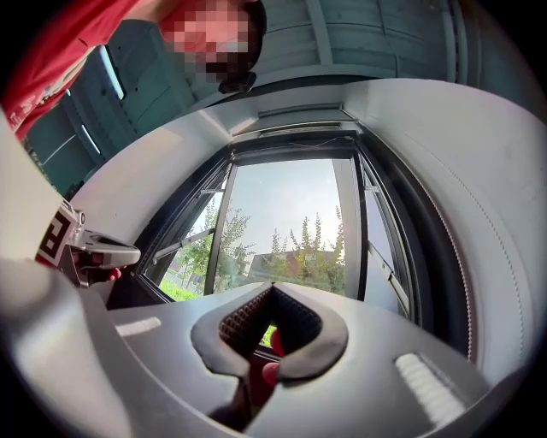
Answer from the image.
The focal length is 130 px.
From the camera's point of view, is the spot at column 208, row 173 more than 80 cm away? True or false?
false
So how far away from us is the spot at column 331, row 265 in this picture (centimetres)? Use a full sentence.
Measured from the camera, the spot at column 331, row 265 is 47.8 cm away.
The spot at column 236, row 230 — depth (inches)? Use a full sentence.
The distance from the camera to the spot at column 236, row 230 is 25.4 in.
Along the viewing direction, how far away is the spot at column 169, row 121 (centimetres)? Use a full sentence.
In this image, the depth of the spot at column 169, row 121 is roughly 35.4 cm.
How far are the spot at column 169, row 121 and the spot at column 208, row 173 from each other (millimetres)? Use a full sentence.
Taking depth into account, the spot at column 169, row 121 and the spot at column 208, row 173 are 276 mm apart.
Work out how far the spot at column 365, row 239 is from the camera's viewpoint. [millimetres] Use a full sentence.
The z-distance from the camera to the spot at column 365, row 239 is 417 mm.
